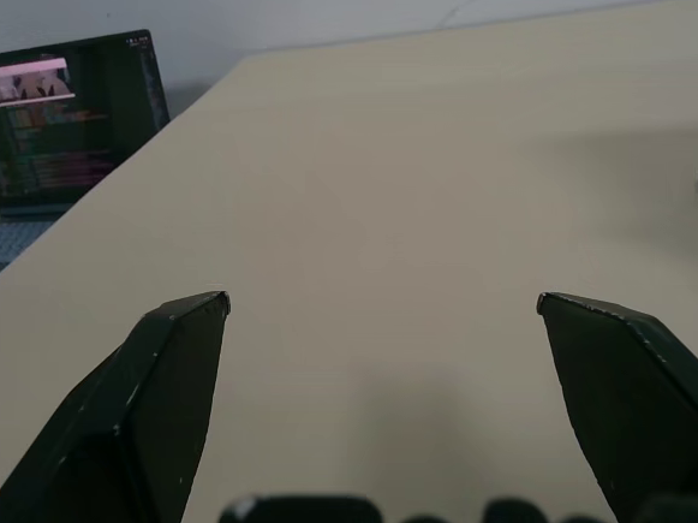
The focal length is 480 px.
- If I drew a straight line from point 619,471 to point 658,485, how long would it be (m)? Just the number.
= 0.009
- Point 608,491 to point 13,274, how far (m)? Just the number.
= 0.312
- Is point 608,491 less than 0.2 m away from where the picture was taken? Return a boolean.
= true
